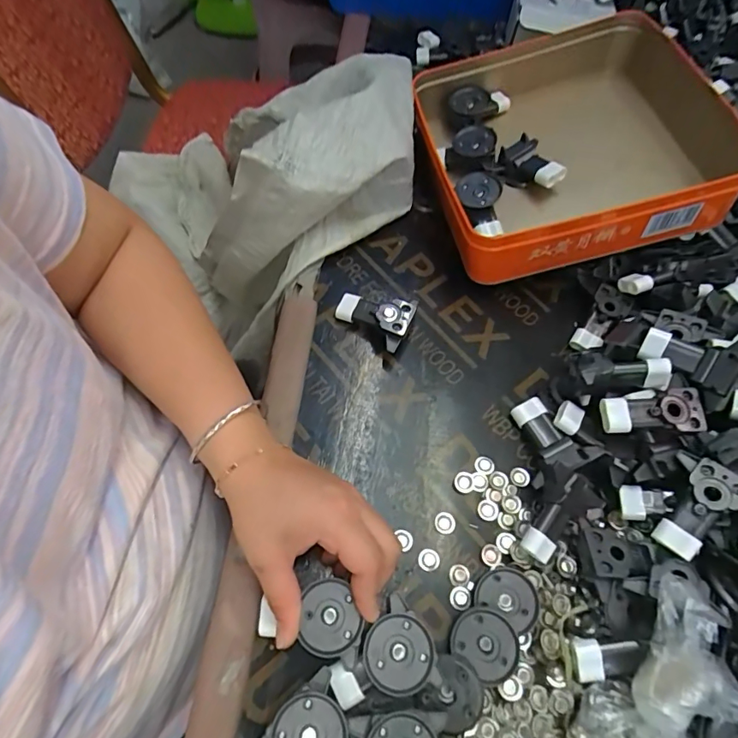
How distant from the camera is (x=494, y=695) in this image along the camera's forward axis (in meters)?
0.305

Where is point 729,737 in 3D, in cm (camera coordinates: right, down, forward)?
(21.7, 22.2, 29.1)

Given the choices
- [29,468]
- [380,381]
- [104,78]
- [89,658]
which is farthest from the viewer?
[104,78]

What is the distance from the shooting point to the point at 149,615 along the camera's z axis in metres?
0.284

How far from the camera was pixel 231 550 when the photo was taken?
32.8 cm

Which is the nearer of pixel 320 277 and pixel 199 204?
pixel 320 277

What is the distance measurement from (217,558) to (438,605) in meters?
0.165

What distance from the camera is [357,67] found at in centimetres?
46.3

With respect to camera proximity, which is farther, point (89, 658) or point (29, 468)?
point (89, 658)

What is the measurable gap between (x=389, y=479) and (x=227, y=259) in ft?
0.899

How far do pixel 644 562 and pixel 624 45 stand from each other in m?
0.489

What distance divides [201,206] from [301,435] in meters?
0.507

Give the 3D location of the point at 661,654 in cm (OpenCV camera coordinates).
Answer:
(17.1, 16.7, 28.2)

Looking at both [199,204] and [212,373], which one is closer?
[212,373]

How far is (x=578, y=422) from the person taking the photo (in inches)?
14.63

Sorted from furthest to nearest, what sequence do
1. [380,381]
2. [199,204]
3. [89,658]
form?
[199,204] → [380,381] → [89,658]

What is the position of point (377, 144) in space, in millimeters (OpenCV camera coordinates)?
(8, -196, 421)

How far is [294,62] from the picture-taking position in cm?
132.5

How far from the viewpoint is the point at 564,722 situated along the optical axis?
0.301 m

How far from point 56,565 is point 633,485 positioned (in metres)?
0.376

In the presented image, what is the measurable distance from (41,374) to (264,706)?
0.236 metres

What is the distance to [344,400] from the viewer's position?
39.5cm

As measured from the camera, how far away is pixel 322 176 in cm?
41.0
